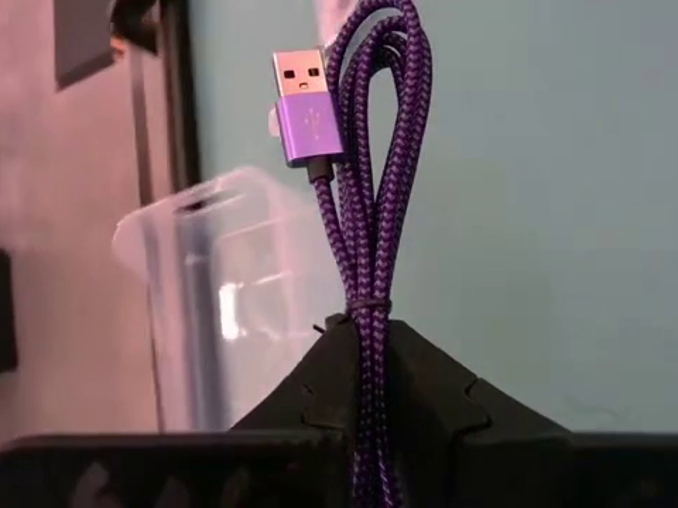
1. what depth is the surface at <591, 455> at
Around 1.4 inches
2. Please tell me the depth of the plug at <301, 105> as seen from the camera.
Around 4.2 inches
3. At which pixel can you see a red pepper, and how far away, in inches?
Red pepper not found
